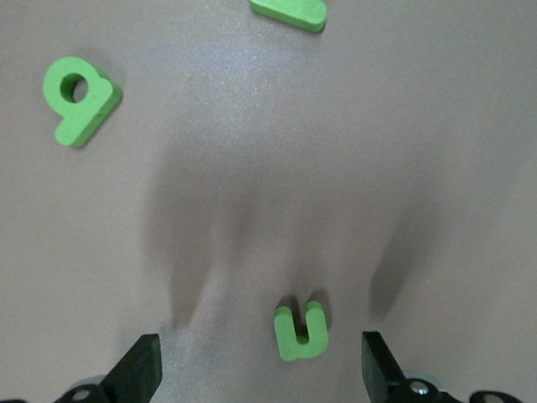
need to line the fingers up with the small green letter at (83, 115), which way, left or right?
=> Left.
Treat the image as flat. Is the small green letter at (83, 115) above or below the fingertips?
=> Above.
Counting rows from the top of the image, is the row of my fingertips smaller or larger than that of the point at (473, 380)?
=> Smaller.
